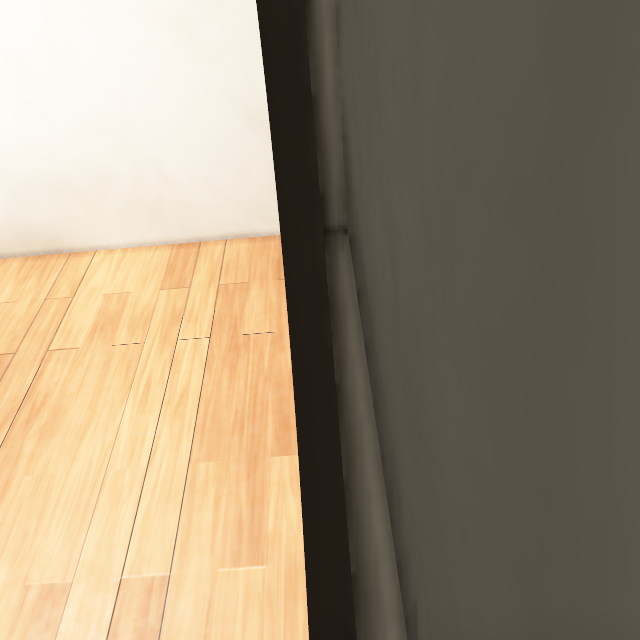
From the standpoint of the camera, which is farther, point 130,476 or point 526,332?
point 130,476

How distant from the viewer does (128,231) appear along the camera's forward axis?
298.8 cm

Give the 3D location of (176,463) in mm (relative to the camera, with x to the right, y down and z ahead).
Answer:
(-451, 451, 1926)

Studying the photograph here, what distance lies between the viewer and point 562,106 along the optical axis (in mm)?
293

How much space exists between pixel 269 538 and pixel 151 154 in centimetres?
182.6

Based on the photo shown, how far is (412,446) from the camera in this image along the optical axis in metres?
1.02

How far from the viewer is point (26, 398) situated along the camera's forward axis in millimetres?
2220

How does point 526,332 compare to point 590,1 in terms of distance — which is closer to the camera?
point 590,1

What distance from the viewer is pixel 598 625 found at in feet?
0.99

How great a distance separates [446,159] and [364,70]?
875 millimetres

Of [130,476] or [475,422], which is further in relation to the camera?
[130,476]

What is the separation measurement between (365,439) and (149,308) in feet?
3.86

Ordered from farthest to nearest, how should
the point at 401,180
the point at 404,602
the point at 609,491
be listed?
the point at 404,602 → the point at 401,180 → the point at 609,491

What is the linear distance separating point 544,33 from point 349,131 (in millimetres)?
1895

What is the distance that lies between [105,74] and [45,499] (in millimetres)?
1707

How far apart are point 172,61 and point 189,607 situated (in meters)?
2.06

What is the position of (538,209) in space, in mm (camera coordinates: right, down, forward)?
(120, -61, 337)

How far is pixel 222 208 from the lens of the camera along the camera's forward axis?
293.1 centimetres

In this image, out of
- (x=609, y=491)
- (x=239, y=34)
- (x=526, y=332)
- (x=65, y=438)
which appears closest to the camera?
(x=609, y=491)

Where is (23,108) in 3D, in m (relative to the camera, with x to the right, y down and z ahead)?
(-1.264, -0.902, 2.614)

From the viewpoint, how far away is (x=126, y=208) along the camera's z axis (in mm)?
2913

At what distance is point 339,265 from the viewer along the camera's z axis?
276.7cm

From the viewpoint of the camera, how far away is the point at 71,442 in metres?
2.03
